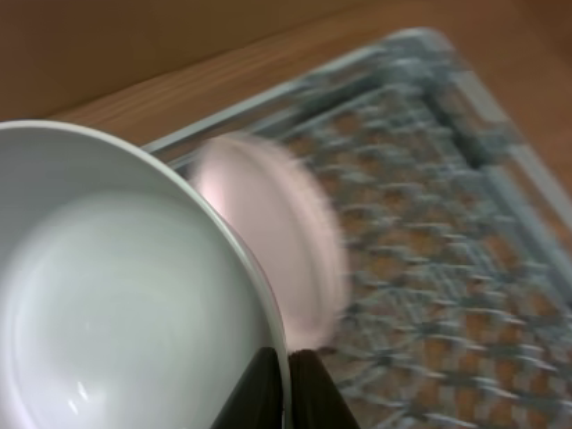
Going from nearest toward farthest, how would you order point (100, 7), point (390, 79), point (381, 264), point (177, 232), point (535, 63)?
point (177, 232)
point (100, 7)
point (381, 264)
point (390, 79)
point (535, 63)

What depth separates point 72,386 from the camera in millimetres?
127

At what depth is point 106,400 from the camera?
0.413 ft

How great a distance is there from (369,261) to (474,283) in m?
0.11

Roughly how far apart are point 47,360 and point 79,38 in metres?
0.40

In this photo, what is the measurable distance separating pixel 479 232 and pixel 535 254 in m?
0.06

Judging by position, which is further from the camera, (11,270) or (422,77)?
(422,77)

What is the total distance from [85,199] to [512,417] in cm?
47.5

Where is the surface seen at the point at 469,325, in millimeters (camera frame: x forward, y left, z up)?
(471, -192, -116)

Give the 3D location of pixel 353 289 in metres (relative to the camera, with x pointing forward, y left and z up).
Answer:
(0.476, -0.071, -0.079)

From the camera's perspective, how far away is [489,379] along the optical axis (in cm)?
45.6

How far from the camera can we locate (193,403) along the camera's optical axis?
0.400ft

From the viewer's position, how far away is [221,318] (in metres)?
0.12

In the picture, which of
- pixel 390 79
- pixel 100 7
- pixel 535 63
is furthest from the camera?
pixel 535 63

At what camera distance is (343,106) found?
535 mm

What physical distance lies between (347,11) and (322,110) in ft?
0.60

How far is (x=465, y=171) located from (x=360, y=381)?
0.26 m

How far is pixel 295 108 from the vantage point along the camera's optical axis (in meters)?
0.49

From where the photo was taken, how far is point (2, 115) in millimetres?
478

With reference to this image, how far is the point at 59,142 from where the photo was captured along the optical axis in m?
0.10

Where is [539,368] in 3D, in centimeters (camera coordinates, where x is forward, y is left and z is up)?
(45.9, -25.9, -15.7)
